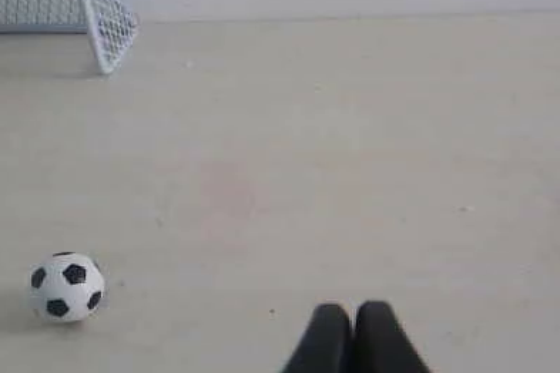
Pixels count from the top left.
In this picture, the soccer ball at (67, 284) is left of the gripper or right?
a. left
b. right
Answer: a. left
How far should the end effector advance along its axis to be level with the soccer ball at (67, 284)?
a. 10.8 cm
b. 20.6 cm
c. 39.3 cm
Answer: b. 20.6 cm
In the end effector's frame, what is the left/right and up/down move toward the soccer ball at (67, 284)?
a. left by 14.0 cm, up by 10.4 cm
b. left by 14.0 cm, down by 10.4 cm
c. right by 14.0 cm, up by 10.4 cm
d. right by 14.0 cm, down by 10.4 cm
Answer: b. left by 14.0 cm, down by 10.4 cm
